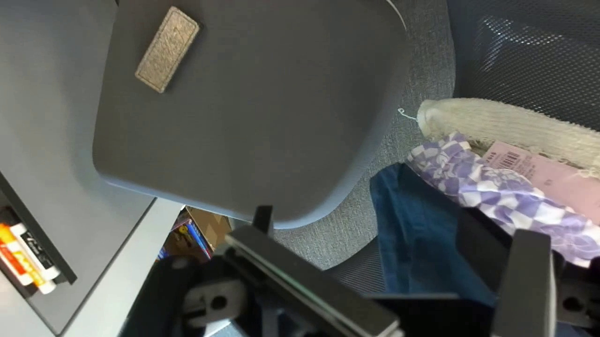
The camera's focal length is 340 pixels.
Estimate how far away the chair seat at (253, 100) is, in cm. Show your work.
Actual span ≈ 48.3 cm
Endpoints: (104, 76), (389, 123)
Apparent span = sqrt((389 - 104)^2 + (123 - 76)^2) = 289 px
Depth = focal length * actual span / apparent span = 340 * 48.3 / 289 = 56.8 cm
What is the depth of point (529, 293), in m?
0.088
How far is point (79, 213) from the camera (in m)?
0.694
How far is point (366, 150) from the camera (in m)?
0.630
